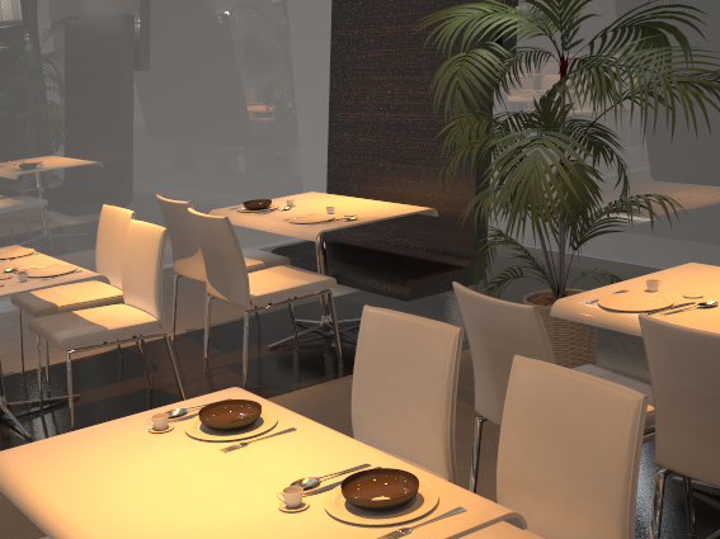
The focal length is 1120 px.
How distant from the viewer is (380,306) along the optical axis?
6940 millimetres

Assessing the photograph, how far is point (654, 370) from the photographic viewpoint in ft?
10.6

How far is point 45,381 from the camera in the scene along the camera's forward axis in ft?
19.3

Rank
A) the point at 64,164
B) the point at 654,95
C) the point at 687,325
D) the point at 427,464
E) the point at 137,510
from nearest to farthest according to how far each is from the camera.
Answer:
the point at 137,510
the point at 427,464
the point at 687,325
the point at 654,95
the point at 64,164

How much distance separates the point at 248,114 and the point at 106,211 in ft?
8.88

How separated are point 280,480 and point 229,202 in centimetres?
608

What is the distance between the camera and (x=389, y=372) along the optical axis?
11.1 ft

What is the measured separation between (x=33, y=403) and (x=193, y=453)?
115 inches

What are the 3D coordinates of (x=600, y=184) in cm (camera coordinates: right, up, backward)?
(154, 55, -732)

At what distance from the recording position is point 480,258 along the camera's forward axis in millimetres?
5761

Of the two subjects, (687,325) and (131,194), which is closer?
(687,325)

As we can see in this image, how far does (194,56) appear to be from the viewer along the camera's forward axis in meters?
8.18

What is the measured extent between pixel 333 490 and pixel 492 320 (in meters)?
1.19

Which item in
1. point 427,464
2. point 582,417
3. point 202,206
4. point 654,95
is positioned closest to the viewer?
point 582,417

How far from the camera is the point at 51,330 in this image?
507cm

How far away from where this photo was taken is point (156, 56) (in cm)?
800

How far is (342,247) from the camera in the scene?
6.79 m

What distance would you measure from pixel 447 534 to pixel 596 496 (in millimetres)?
519

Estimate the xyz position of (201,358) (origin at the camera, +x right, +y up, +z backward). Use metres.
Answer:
(-0.87, -0.48, -6.11)

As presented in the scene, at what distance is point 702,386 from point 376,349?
0.93 m

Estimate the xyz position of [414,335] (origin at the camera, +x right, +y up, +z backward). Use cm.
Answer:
(16, -19, -330)

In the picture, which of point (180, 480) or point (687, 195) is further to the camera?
point (687, 195)

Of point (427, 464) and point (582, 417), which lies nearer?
point (582, 417)
